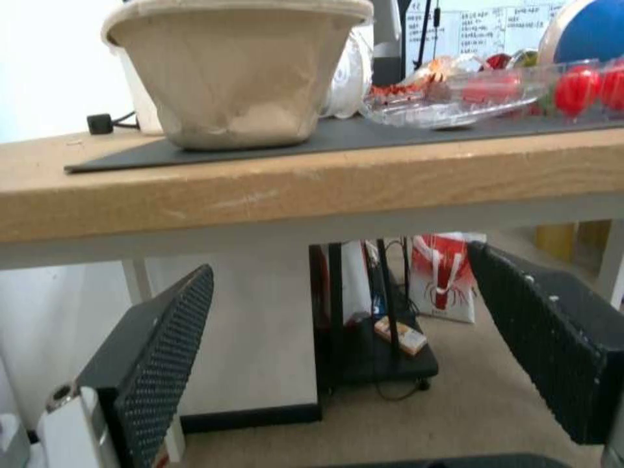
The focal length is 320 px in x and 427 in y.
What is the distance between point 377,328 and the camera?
1232mm

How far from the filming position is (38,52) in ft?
2.37

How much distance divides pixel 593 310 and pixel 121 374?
0.361 ft

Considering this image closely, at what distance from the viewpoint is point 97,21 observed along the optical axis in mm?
707

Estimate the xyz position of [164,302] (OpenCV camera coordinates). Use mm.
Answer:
(-45, 14, 94)

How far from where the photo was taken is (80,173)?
7.55 inches

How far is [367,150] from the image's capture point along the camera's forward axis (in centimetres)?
18.4

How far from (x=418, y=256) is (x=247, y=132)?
129.9 centimetres

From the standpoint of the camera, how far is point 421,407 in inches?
40.36

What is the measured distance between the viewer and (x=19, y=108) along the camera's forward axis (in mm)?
751

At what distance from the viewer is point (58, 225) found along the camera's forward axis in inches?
6.48

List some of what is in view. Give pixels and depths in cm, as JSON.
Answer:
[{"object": "small red-and-white paper bag", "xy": [445, 279], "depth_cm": 134.1}]

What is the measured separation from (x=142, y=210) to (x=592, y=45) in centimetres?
40.4

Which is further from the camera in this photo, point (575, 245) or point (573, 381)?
point (575, 245)

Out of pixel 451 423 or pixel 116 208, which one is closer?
pixel 116 208

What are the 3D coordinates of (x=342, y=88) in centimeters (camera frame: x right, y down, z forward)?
(3.2, -13.0, 36.3)

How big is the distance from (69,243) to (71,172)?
0.136 feet

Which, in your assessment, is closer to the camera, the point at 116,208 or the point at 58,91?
the point at 116,208
